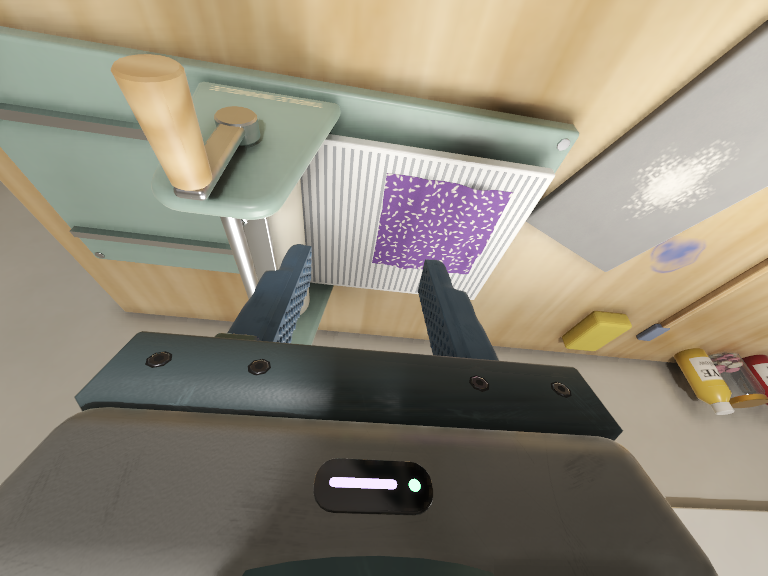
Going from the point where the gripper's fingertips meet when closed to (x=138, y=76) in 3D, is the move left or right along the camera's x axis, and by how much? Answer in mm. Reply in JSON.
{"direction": "left", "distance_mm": 79}

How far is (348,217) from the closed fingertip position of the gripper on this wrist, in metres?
0.191

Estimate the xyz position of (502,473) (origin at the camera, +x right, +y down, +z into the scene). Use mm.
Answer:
(21, 33, 55)

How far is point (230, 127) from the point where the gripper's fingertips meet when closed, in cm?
12.6

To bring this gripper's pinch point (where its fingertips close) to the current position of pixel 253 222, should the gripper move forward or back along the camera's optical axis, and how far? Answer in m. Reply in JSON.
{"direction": "forward", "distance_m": 0.091}

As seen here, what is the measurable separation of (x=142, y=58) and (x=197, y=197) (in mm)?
56

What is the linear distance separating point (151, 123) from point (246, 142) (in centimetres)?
8.4

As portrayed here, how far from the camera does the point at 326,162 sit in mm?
289

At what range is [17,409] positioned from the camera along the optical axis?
1.567ft

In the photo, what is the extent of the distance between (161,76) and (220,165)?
5.7cm

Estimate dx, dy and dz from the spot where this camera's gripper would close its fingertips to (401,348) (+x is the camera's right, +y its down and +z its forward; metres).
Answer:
(0.044, 0.133, 0.471)

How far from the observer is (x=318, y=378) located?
6.8 cm

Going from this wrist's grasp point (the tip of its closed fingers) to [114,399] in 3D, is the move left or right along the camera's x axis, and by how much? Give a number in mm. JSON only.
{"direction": "left", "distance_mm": 41}

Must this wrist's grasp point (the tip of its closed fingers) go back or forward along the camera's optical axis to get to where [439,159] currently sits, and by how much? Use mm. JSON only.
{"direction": "forward", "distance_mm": 121}

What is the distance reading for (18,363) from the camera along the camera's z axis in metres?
0.516

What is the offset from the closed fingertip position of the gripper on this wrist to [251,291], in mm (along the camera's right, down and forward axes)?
(-104, 13, 101)

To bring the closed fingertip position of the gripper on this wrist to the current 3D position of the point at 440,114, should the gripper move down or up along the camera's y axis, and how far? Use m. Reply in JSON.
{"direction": "up", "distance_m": 0.144}

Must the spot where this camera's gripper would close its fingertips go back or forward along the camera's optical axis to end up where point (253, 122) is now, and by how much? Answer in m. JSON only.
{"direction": "forward", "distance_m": 0.035}

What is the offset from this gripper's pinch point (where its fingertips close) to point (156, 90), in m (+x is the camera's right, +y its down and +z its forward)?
(-0.075, -0.063, -0.048)

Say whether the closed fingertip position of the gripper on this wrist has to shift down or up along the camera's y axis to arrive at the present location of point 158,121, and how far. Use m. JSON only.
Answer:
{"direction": "up", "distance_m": 0.056}
